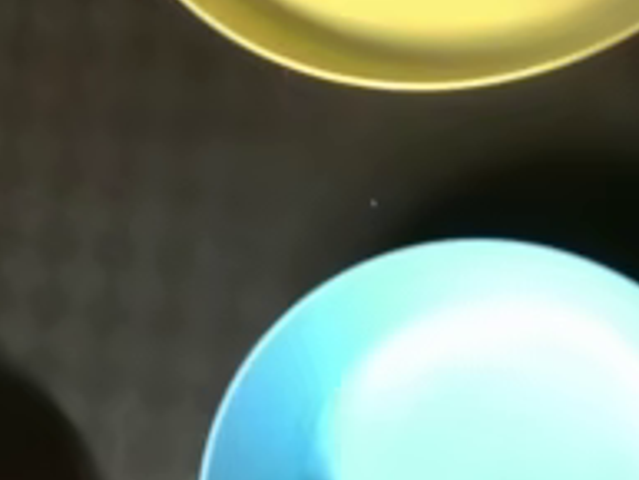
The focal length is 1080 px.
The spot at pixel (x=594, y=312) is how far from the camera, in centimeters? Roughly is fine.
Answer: roughly 24 cm
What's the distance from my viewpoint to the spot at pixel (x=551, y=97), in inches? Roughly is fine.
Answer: roughly 10 in
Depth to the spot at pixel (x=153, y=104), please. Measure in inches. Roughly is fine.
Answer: roughly 11 in
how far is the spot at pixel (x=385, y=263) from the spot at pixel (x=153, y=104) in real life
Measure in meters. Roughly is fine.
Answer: roughly 0.09 m
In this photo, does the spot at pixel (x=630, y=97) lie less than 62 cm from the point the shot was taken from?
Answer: yes
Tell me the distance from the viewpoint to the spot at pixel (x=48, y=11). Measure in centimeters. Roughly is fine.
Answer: roughly 30 cm
